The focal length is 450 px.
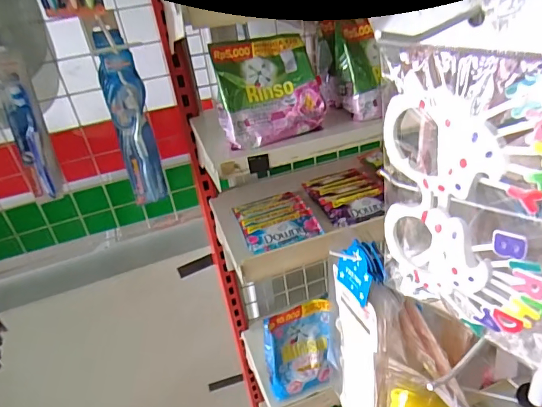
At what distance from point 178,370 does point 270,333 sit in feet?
2.901

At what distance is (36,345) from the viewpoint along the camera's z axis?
4.639 ft

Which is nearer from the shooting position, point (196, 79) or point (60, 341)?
point (196, 79)

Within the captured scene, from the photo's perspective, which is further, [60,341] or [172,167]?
[60,341]

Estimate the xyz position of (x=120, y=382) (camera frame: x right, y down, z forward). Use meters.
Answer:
(-0.491, 0.585, 1.501)

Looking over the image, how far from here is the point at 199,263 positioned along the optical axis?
44.70 inches

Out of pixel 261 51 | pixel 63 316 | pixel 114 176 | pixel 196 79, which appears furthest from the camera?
pixel 63 316

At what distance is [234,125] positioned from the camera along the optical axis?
1.958 ft

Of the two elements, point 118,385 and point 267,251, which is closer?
point 267,251

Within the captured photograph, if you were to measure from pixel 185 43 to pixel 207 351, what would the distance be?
114.7 cm

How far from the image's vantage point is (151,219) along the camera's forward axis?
0.943 meters

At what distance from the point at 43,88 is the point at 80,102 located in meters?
0.062

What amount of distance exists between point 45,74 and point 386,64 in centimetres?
66.9

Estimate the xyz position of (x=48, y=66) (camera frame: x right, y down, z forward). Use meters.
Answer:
(-0.356, -0.220, 0.741)

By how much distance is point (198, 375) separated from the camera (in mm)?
1558

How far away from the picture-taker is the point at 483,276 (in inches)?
9.57

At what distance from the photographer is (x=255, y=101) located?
607 mm

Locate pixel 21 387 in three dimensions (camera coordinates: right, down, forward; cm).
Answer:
(-76.0, 55.9, 141.6)

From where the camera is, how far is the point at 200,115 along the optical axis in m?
0.770

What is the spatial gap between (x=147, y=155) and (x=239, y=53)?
22.3 centimetres

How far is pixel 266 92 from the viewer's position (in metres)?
0.612

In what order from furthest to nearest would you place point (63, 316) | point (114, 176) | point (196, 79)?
point (63, 316) → point (114, 176) → point (196, 79)

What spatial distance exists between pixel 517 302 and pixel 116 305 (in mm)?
1428
